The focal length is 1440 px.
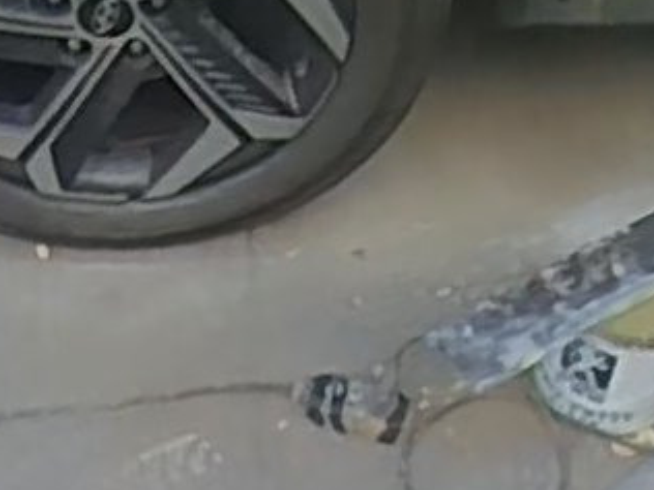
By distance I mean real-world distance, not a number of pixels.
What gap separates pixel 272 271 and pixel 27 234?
29.1 cm

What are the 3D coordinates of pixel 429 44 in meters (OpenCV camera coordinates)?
(0.107, -0.211, 1.537)

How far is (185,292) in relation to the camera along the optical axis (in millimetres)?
1681

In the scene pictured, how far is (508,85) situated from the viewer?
1.727m

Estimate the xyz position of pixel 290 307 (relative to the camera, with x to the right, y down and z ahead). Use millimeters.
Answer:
(-43, 73, 1687)

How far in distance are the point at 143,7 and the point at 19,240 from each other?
0.356 metres

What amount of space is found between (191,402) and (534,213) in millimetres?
492

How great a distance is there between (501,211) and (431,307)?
151mm

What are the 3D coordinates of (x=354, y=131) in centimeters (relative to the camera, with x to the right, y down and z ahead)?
(3.0, -12.7, 161.6)

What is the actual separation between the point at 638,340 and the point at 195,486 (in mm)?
483

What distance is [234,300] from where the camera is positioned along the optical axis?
1.683 m

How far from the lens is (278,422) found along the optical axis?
5.193ft

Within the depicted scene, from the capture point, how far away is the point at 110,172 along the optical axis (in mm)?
1616

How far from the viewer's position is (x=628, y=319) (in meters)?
1.492

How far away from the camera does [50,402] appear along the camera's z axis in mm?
1586

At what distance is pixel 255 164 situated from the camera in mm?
1626

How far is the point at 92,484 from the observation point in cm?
151.2

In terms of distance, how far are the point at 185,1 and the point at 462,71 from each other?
0.369m
